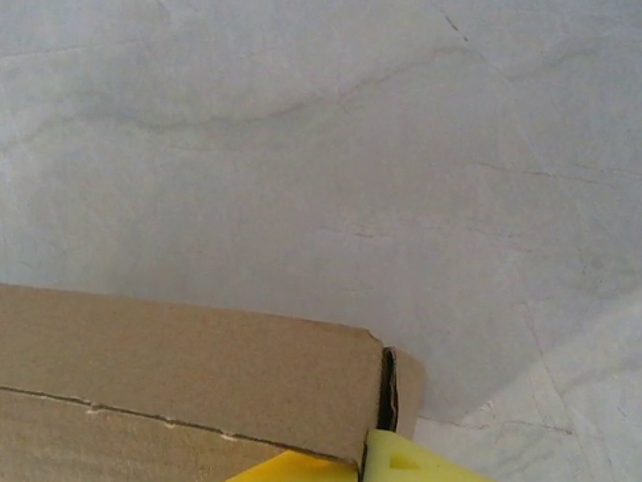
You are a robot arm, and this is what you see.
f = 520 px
depth to the spot at (x=326, y=123): 270 millimeters
spatial distance the spot at (x=629, y=93) to the spot at (x=573, y=317): 106 millimeters
true distance the spot at (x=326, y=123) to the spot at (x=387, y=448): 210 millimeters
